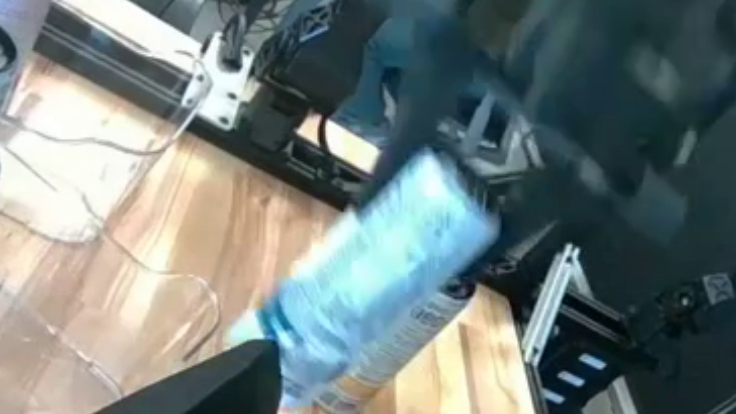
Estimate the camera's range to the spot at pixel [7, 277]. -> Maybe 18.1 in.
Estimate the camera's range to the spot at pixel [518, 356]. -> Maybe 29.1 in.
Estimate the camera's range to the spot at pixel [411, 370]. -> Maybe 24.2 in.
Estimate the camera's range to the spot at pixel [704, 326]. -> Maybe 33.3 in.
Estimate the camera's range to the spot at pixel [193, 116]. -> Maybe 27.0 in.
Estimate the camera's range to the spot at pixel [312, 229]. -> Maybe 27.2 in.
